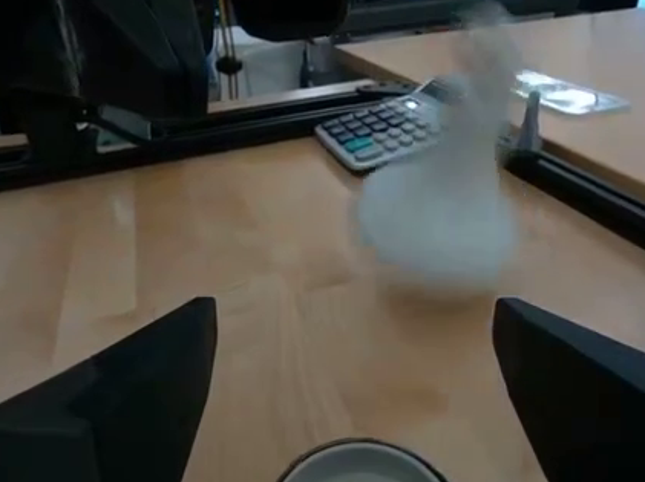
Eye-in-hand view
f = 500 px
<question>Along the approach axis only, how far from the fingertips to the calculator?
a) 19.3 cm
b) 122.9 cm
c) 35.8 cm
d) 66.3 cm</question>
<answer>c</answer>
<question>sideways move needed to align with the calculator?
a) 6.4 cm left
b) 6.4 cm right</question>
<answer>b</answer>
